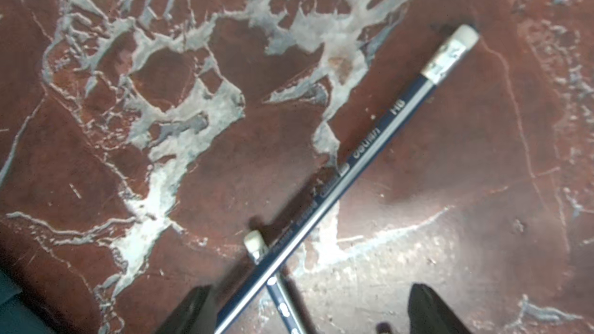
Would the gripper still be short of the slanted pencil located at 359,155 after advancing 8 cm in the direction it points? no
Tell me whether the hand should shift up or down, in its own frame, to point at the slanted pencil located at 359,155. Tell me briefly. Shift up.
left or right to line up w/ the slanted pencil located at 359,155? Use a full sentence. For alignment with the slanted pencil located at 359,155, the direction of travel is right.
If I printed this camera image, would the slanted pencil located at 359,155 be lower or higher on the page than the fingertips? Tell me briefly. The slanted pencil located at 359,155 is higher in the camera image.
